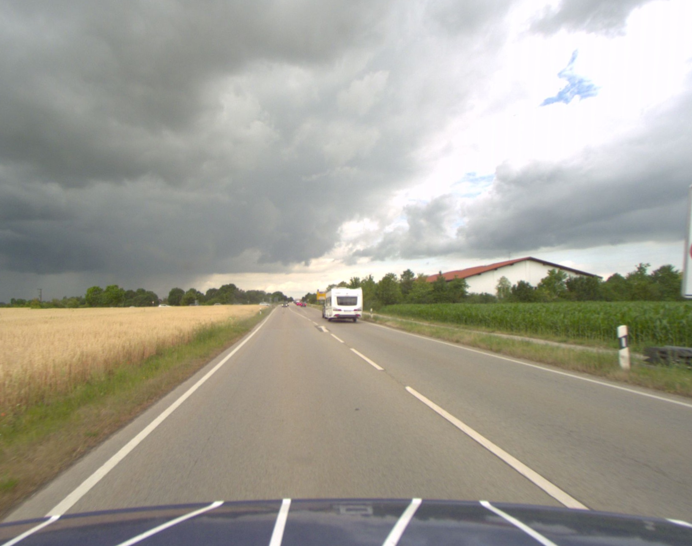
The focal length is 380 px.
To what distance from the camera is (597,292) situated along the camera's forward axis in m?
73.9

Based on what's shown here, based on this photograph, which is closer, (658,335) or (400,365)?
(400,365)

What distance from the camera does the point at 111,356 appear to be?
26.0 ft

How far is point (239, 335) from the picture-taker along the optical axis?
18095mm

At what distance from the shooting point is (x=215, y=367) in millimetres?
9536

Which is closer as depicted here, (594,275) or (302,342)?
(302,342)

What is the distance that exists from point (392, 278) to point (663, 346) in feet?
169

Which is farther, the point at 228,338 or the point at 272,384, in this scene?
the point at 228,338

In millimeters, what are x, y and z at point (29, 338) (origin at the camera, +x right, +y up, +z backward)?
(-7857, -1588, -8347)

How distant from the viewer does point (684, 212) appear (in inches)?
318

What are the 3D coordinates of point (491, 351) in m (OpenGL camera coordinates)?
(4.40, -2.48, -12.63)

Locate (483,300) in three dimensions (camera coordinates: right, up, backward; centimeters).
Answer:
(2262, -490, -6977)

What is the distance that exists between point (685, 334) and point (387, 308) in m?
43.5

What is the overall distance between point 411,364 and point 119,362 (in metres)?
7.29

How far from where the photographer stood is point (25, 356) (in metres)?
6.29

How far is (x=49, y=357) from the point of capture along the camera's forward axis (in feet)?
21.3

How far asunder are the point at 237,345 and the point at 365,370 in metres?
7.46

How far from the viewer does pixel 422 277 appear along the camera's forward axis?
68628 mm

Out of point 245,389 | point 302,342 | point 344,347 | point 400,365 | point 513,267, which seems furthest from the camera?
point 513,267

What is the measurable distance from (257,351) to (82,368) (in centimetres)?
677

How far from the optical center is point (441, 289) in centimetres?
6905

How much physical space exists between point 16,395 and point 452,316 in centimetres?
3059

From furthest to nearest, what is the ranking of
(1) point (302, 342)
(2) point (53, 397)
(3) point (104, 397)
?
1. (1) point (302, 342)
2. (3) point (104, 397)
3. (2) point (53, 397)
